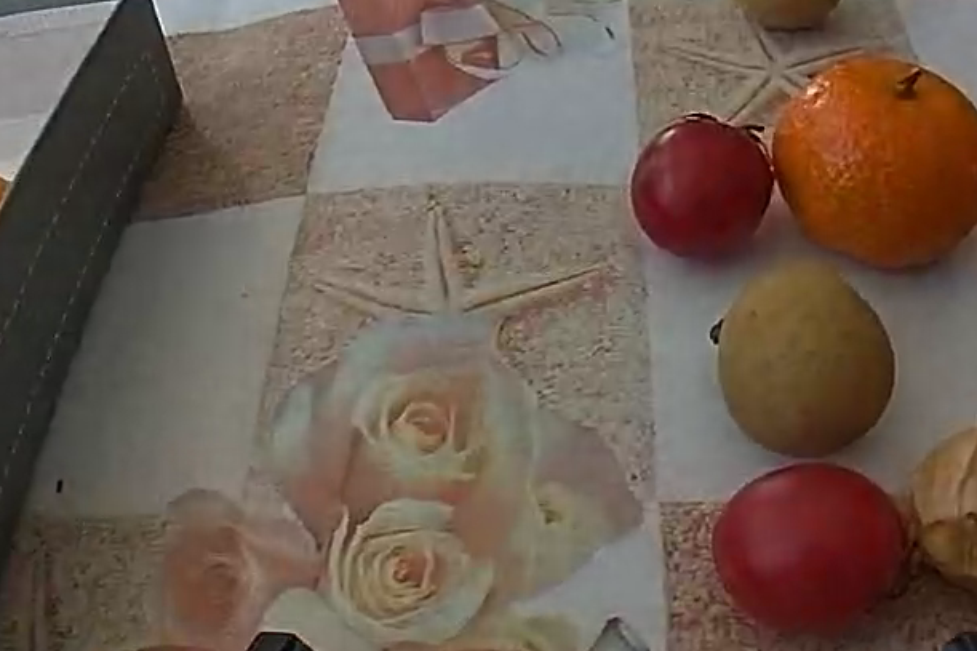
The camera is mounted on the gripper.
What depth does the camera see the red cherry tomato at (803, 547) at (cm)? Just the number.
11.9

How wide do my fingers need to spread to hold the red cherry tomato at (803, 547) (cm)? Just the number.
2.3

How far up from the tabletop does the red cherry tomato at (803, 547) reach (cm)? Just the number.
1.9

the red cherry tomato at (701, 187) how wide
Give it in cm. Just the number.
2.3

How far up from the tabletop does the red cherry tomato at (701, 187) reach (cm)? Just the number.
2.0

